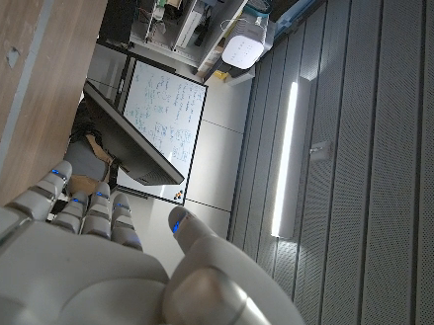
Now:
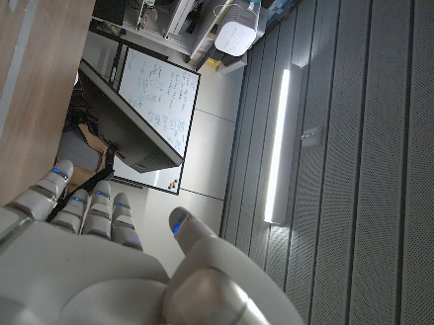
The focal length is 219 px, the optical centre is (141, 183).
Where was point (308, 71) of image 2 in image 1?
[317, 84]
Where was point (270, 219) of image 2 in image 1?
[277, 234]
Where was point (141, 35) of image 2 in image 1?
[149, 47]
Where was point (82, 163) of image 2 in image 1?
[88, 172]
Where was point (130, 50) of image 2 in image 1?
[139, 63]
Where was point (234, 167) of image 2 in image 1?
[241, 178]
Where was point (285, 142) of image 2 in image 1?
[293, 156]
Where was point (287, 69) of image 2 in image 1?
[295, 82]
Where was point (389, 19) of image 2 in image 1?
[399, 34]
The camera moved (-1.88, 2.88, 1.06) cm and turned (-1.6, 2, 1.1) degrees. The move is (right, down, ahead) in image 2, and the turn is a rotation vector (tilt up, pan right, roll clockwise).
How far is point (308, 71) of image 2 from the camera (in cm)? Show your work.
Same point in image 1: (317, 84)
Lens distortion: small, but non-square pixels can throw off triangulation
Estimated depth ~ 178.6 cm
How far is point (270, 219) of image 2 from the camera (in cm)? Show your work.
Same point in image 1: (277, 234)
Lens distortion: small
Without the rotation = (277, 234) rotated by (1.6, -2, -1.1) degrees = (267, 224)
Disparity in y = 224 - 219 = 5 px, too small to triangulate
Estimated depth ~ 170.5 cm
